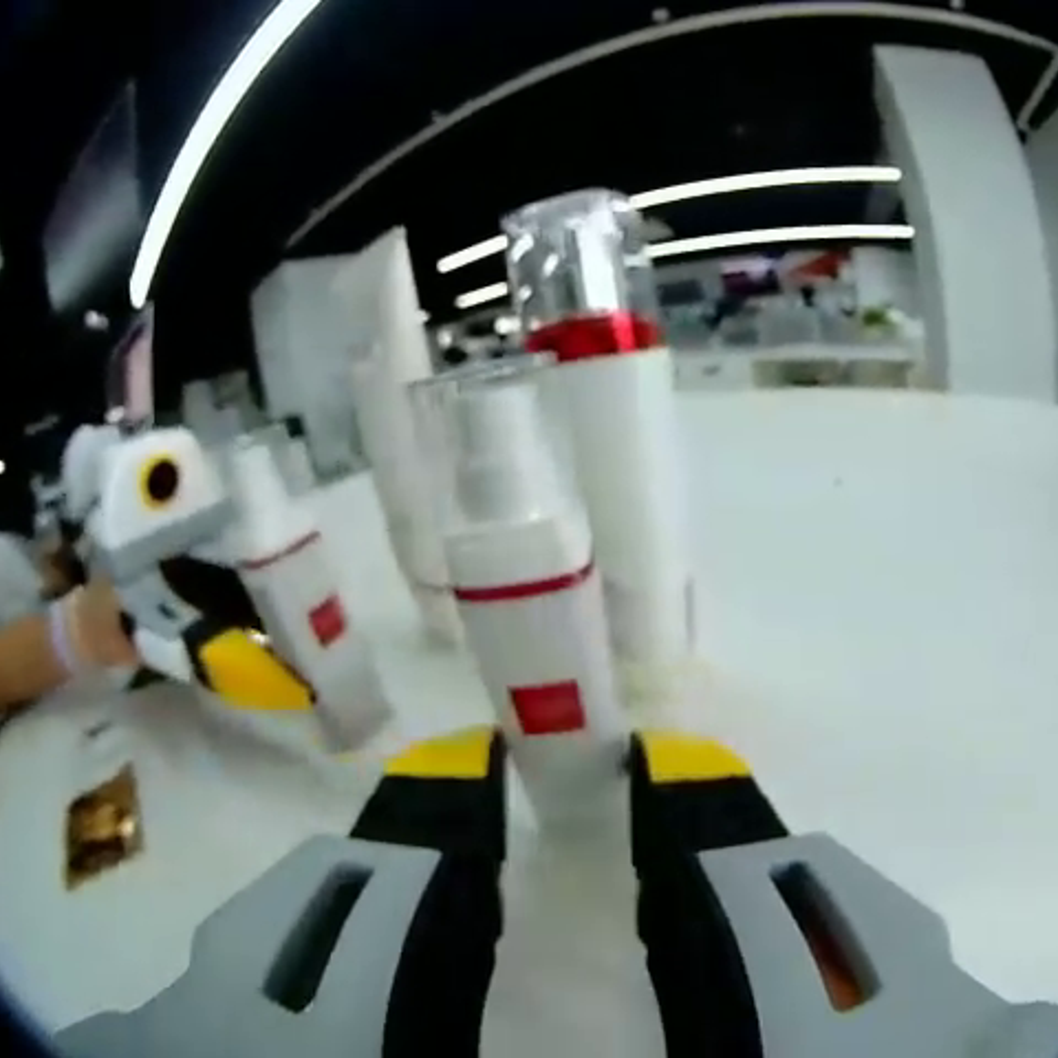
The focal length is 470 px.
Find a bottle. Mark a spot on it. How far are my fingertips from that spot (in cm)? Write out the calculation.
Where the fingertips would meet: pixel (611, 720), depth: about 12.8 cm
Bottle: pixel (516, 534), depth: about 8.8 cm
Ahead = object depth - fingertip depth = 8.8 - 12.8 = -4.0 cm
Right of the fingertips: about -2.2 cm
Down from the fingertips: about -5.4 cm
Distance = sqrt(ahead^2 + right^2 + down^2) = sqrt((-4.0)^2 + (-2.2)^2 + (-5.4)^2) = 7.1 cm
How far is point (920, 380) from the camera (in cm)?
206.3
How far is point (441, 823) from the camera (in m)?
0.069
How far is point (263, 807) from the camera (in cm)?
13.1
